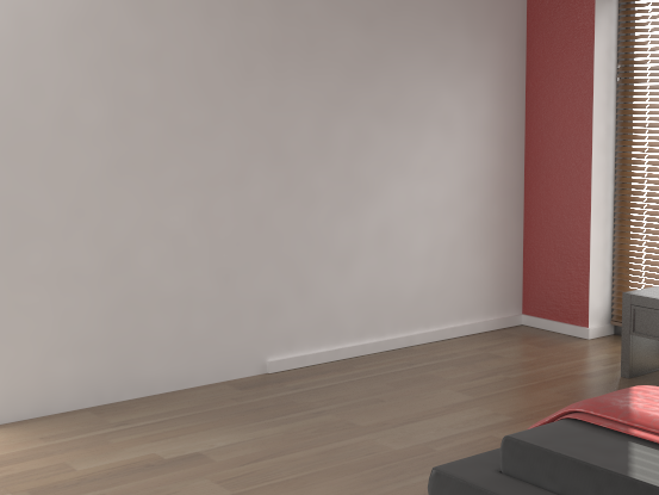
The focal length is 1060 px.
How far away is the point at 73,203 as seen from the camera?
462 centimetres

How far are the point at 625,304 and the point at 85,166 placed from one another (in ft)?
8.82

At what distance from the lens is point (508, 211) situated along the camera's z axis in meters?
6.36

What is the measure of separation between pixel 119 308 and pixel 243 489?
134 centimetres

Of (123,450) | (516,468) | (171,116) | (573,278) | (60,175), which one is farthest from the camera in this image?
(573,278)

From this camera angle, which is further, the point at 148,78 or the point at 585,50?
the point at 585,50

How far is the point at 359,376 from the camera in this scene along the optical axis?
17.5ft

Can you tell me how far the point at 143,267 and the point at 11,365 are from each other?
2.41ft

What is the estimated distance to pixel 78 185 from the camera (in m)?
4.62

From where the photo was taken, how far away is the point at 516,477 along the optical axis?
11.2 ft

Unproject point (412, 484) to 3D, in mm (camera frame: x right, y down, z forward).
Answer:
(299, 850, 3863)

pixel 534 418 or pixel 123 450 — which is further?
pixel 534 418

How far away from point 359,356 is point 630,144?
195 cm

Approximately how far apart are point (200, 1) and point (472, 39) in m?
1.81

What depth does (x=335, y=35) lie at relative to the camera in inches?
213

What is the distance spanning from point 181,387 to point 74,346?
0.61 m

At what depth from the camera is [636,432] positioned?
341 centimetres

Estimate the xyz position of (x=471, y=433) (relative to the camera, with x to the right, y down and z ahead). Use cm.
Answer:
(59, 77, 444)

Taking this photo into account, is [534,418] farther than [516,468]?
Yes

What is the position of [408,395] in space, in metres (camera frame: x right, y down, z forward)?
(0.37, 0.69, 4.99)

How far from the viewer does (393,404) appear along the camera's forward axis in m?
4.84

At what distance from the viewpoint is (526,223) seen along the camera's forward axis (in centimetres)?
644

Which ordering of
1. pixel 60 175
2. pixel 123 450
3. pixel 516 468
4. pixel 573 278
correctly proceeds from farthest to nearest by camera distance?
pixel 573 278 > pixel 60 175 > pixel 123 450 > pixel 516 468
